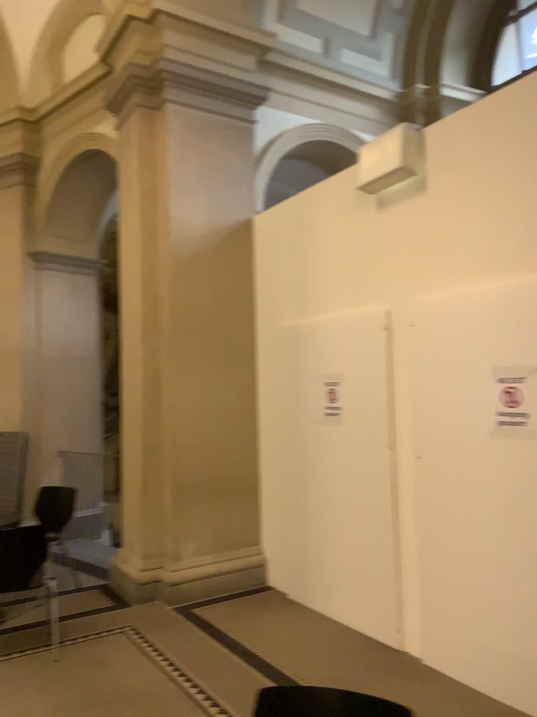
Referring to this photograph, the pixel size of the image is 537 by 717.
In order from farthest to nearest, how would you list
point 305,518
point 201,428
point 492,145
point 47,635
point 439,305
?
point 201,428 > point 305,518 > point 47,635 > point 439,305 > point 492,145

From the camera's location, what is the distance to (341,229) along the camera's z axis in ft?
13.7

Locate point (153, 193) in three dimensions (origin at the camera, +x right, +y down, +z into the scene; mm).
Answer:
(-959, -1349, 4930)

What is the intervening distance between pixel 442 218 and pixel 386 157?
536 mm

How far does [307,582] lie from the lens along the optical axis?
4.42m

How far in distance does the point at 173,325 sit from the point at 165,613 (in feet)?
7.03

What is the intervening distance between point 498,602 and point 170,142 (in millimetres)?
4077

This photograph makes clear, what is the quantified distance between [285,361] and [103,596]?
2235mm

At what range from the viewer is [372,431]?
3.85m

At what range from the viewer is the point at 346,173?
13.3 ft

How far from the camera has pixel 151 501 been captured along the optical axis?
15.6 ft

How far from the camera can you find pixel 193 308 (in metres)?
4.87

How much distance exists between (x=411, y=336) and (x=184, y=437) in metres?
2.08

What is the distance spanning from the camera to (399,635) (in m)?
3.60

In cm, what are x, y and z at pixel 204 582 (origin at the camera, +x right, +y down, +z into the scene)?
(-51, 177, 466)

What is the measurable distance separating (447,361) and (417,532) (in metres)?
1.04

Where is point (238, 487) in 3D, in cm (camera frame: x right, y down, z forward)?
(-27, 109, 495)

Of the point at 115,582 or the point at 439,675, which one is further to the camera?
the point at 115,582

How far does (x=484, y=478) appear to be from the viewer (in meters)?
3.10

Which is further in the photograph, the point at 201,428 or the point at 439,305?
the point at 201,428

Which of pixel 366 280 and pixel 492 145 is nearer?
pixel 492 145

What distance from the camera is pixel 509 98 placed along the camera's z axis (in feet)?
10.1

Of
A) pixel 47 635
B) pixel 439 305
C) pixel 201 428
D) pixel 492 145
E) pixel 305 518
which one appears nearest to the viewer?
pixel 492 145
